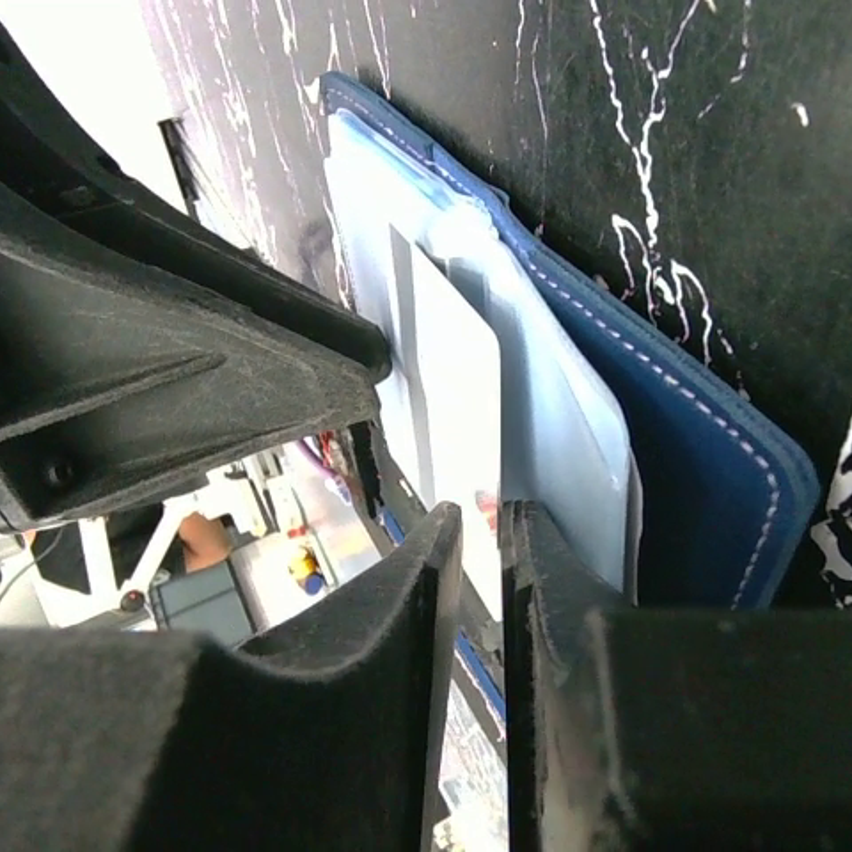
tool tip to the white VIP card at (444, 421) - 0.024 meters
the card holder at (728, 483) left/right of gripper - right
